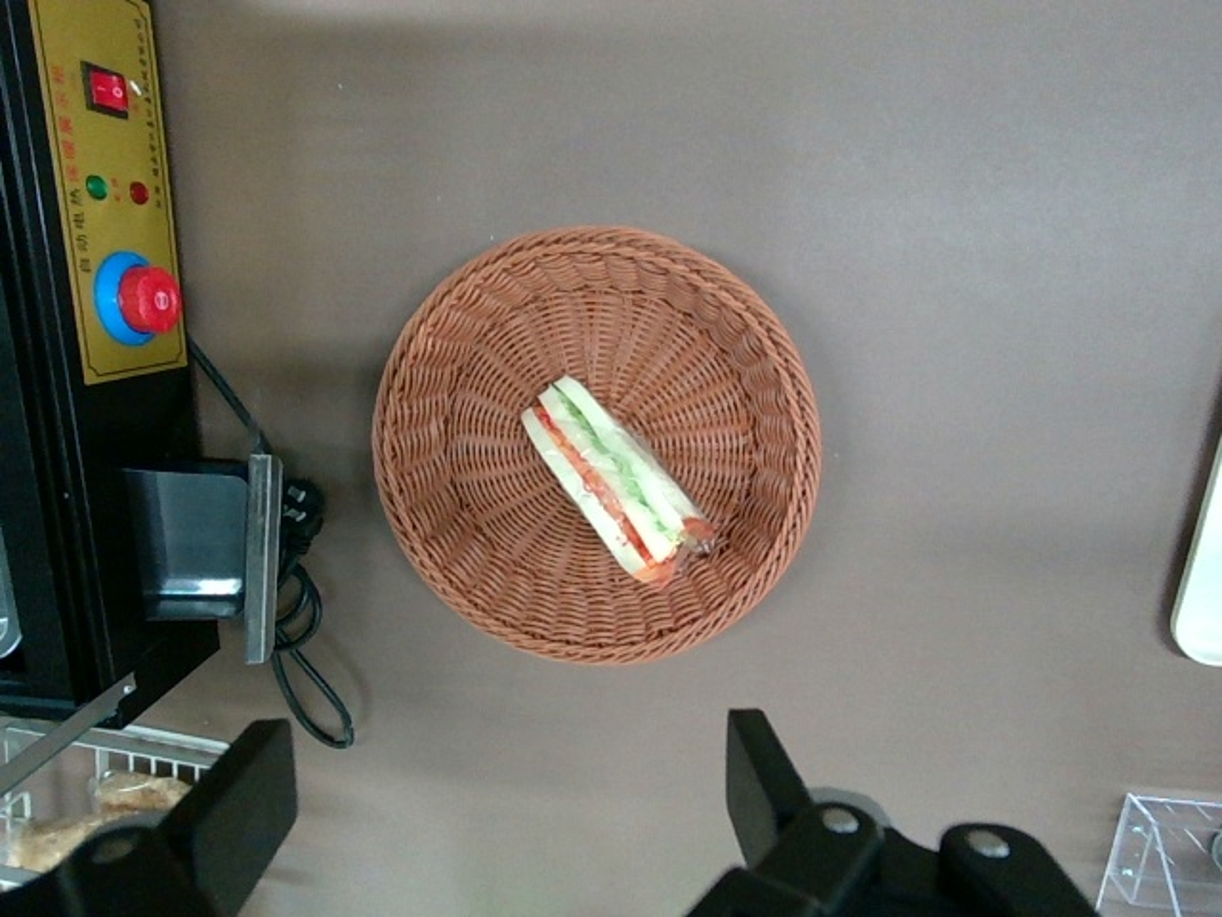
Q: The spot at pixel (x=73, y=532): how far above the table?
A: Around 5.0 in.
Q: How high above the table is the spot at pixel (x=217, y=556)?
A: Around 2.6 in.
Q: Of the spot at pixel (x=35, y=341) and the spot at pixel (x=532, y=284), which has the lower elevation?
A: The spot at pixel (x=532, y=284).
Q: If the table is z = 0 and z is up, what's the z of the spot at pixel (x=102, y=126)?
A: Around 2.6 in.
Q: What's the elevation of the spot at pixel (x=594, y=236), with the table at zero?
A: Around 2.2 in.
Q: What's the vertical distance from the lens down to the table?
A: Around 20.4 in.
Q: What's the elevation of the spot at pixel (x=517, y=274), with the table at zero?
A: Around 1.7 in.
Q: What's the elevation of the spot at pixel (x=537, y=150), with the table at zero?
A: Around 0.0 in.
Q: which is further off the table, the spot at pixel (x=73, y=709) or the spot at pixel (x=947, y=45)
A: The spot at pixel (x=73, y=709).
